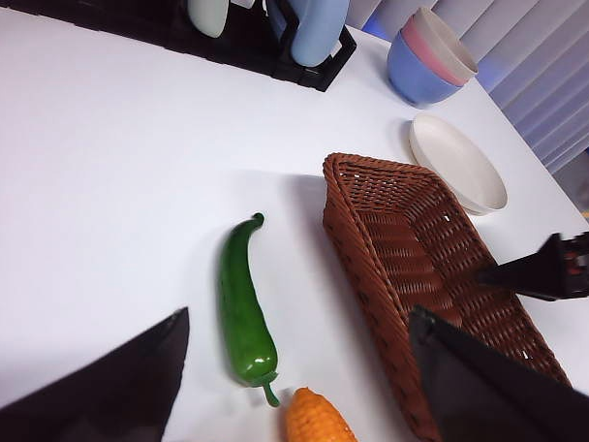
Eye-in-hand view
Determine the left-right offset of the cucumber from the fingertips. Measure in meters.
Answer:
0.040m left.
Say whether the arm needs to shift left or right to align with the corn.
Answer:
Right.
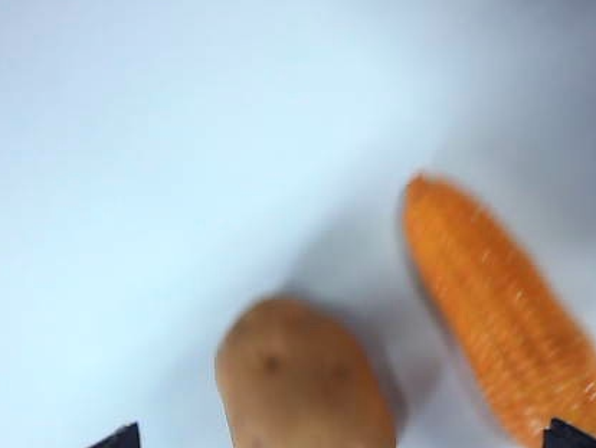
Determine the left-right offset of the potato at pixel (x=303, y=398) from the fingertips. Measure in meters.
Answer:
0.015m left.
